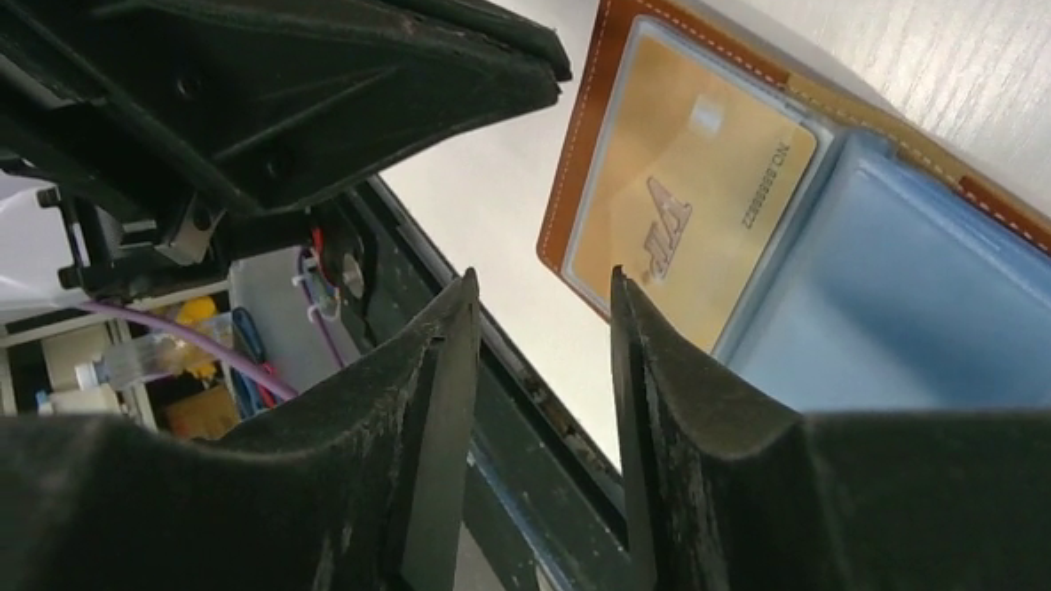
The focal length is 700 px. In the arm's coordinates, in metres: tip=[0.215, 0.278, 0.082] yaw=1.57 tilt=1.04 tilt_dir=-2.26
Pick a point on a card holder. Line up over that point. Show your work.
Card holder: pixel (819, 245)
Where the gripper would land: (716, 238)
Gap right in the picture ≈ 0.029 m
Gap up in the picture ≈ 0.006 m
Picture right, in the arm's axes = (cos(yaw), sin(yaw)) = (cos(1.57), sin(1.57)) = (0.001, 1.000)
Picture up, in the arm's axes = (-sin(yaw), cos(yaw)) = (-1.000, 0.001)
Move = gap right * picture right + gap up * picture up = 0.029 * (0.001, 1.000) + 0.006 * (-1.000, 0.001) = (-0.006, 0.029) m
Target = tip + move = (0.215, 0.278) + (-0.006, 0.029) = (0.209, 0.307) m
Distance to move = sqrt((-0.006)^2 + 0.029^2) = 0.030 m
Already lined up (within 0.02 m)? 0.030 >= 0.02, so no
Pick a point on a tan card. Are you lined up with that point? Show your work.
Tan card: pixel (700, 162)
Where the gripper would land: (716, 238)
Gap right in the picture ≈ -0.006 m
Gap up in the picture ≈ 0.019 m
Picture right, in the arm's axes = (cos(yaw), sin(yaw)) = (cos(1.57), sin(1.57)) = (0.001, 1.000)
Picture up, in the arm's axes = (-sin(yaw), cos(yaw)) = (-1.000, 0.001)
Move = gap right * picture right + gap up * picture up = -0.006 * (0.001, 1.000) + 0.019 * (-1.000, 0.001) = (-0.019, -0.006) m
Target = tip + move = (0.215, 0.278) + (-0.019, -0.006) = (0.196, 0.272) m
Distance to move = sqrt((-0.019)^2 + (-0.006)^2) = 0.01992 m
Lined up (within 0.02 m)? 0.01992 < 0.02, so yes
